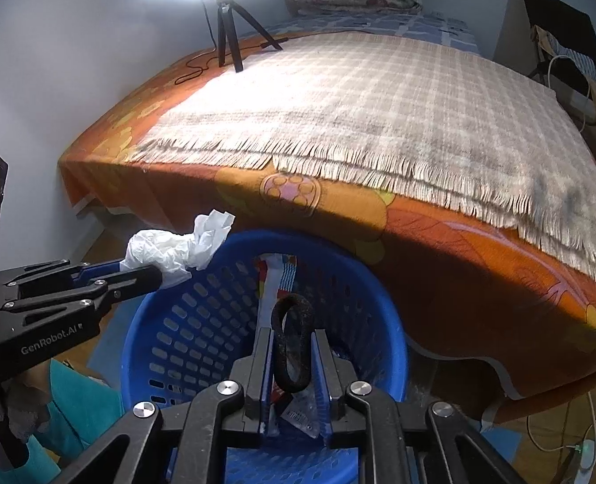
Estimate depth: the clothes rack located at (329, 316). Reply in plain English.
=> I can't see the clothes rack here.
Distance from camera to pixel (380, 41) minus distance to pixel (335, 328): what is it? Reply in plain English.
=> Depth-wise, pixel (380, 41) exceeds pixel (335, 328) by 9.4 centimeters.
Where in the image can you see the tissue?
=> (178, 251)
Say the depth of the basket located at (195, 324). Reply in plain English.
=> In this image, the depth of the basket located at (195, 324) is roughly 30.6 centimeters.
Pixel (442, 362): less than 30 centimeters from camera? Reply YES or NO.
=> NO
